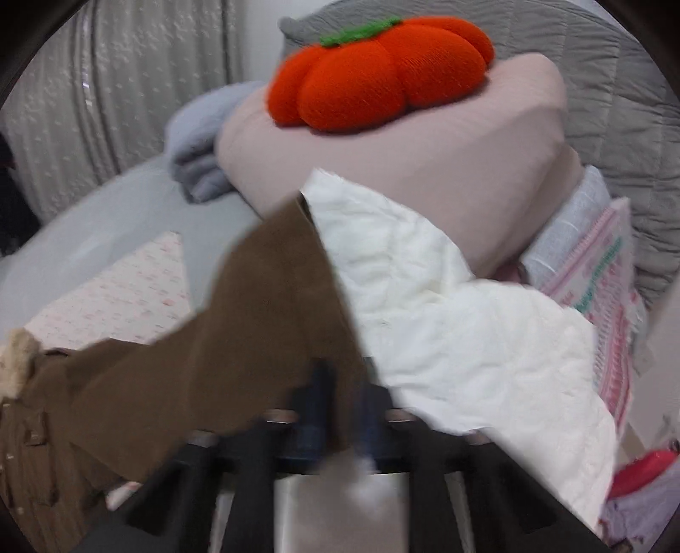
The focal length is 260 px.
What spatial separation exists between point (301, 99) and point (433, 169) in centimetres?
20.0

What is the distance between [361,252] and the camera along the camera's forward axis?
0.527 ft

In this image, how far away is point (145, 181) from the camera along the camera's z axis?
0.67m

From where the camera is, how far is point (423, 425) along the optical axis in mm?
76

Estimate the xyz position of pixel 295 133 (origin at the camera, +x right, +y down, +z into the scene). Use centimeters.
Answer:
(-6.6, -22.9, 31.3)

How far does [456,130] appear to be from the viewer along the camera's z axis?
0.21 m

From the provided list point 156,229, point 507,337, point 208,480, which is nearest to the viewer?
point 208,480

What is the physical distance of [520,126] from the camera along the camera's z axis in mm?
184

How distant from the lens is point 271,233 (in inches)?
6.70

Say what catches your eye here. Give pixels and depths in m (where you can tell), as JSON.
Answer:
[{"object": "pink pillow", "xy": [425, 153], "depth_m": 0.213}, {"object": "pink-printed package", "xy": [604, 272]}, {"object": "grey-blue folded blanket", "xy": [196, 149], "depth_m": 0.465}, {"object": "orange pumpkin cushion", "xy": [374, 72], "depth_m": 0.216}, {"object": "white quilted cover", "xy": [446, 319], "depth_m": 0.138}]

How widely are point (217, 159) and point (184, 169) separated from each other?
8.6 centimetres

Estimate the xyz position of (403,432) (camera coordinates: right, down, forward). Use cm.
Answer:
(1.9, 4.3, 7.5)

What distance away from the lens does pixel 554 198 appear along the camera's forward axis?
0.732 feet

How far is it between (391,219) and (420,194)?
0.218 feet

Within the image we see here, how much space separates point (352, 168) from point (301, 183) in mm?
64

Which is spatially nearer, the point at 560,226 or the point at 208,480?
the point at 208,480

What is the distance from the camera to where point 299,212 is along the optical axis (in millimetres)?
171

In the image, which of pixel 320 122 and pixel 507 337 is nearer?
pixel 507 337
